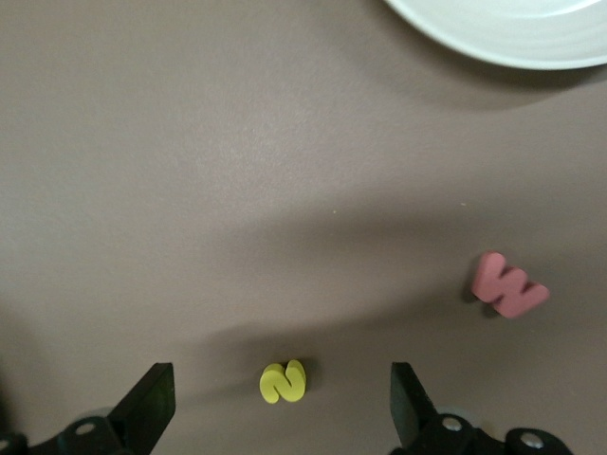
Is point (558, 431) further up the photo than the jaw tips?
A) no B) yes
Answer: A) no
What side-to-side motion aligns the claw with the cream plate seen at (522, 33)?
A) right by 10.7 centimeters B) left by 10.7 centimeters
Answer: A) right by 10.7 centimeters
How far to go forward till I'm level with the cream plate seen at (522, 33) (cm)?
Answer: 1.2 centimeters
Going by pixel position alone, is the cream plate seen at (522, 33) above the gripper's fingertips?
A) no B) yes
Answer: B) yes
